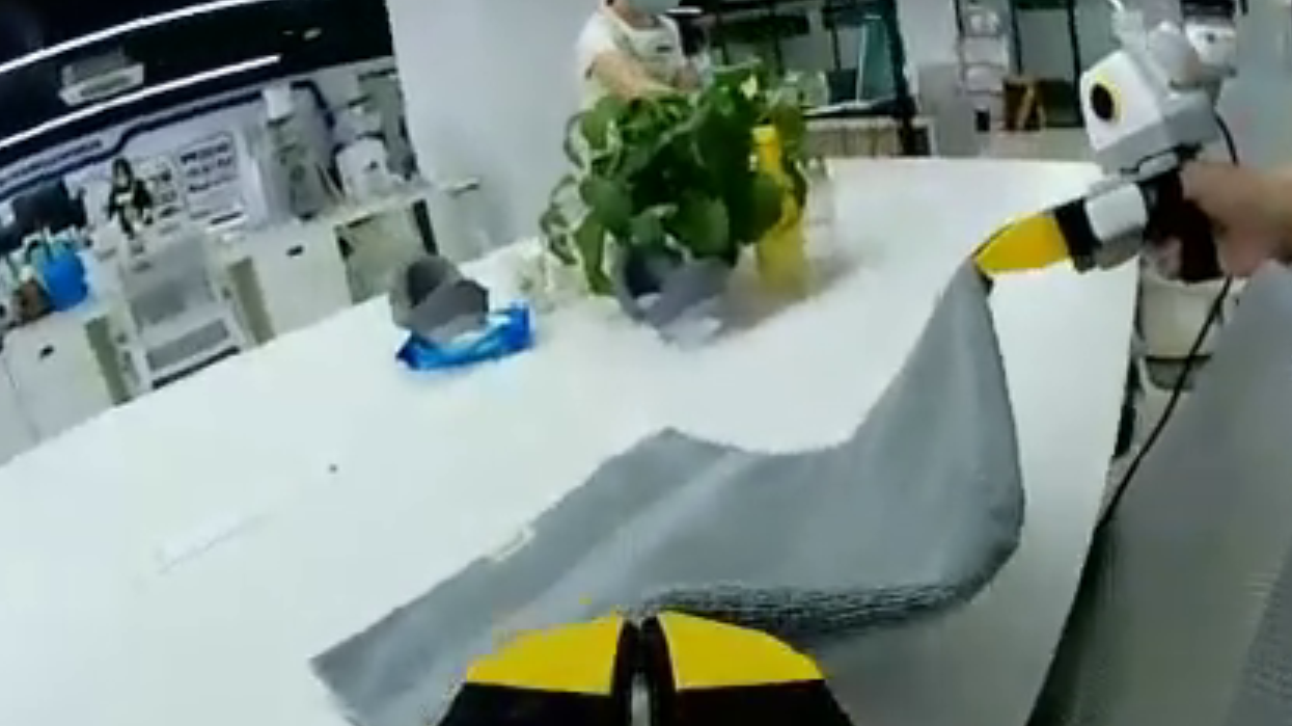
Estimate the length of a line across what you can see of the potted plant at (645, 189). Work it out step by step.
Actual size ≈ 35.3 cm
Edge pixels: (550, 204), (802, 165)
Apparent size = √((802 − 550)² + (204 − 165)²) = 255 px
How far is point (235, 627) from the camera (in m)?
0.36
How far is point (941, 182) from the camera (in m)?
1.41
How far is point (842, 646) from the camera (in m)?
0.31
